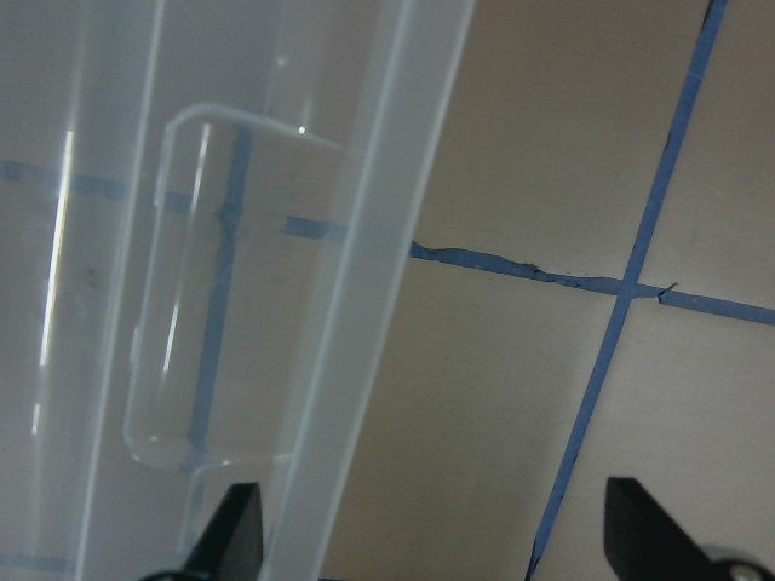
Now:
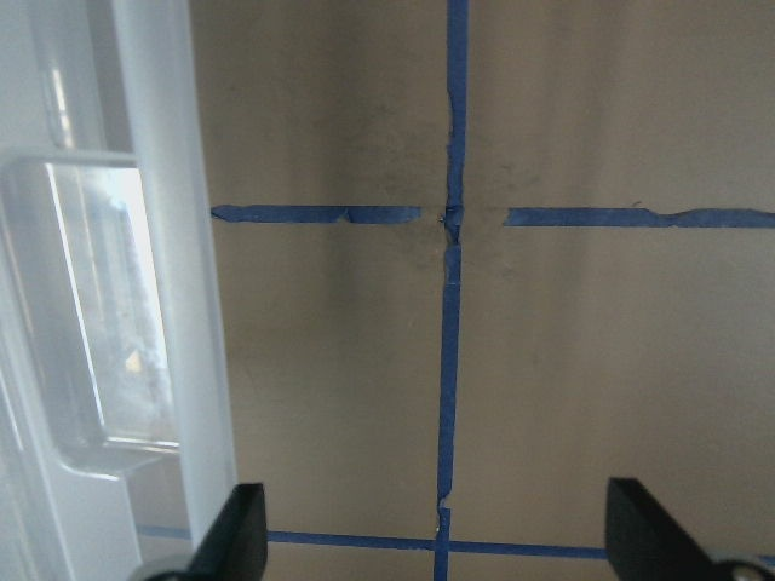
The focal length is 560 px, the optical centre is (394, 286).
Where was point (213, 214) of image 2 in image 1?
out of view
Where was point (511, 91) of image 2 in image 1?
[300, 104]
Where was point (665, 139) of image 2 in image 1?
[433, 179]
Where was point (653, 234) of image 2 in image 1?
[417, 265]
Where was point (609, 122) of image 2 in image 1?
[387, 153]
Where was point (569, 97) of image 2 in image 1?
[353, 122]
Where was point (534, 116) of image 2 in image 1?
[319, 133]
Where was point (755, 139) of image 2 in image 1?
[507, 195]
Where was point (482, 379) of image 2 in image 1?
[241, 389]
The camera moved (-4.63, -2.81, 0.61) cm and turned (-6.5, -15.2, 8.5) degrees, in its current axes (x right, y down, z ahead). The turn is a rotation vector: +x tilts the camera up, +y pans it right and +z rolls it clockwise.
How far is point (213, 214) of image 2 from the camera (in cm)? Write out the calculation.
Match in image 1: out of view, so can't triangulate
Estimated depth ≈ 31.2 cm
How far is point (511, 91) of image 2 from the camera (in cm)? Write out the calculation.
Match in image 1: (300, 104)
Lens distortion: small
Corrected for the turn = (300, 104) rotated by (6.5, 15.2, -8.5) degrees = (417, 40)
Parallax in x = 417 - 511 = -94 px
Pixels from centre = 417 - 394 = 23 px
Depth = (focal length * move right - pixels from centre * move ahead) / parallax = (560 * (-4.63) - 23 * 0.61) / (-94) = (-2592.8 - 14.03) / (-94) = -2606.83 / (-94) = 27.7 cm
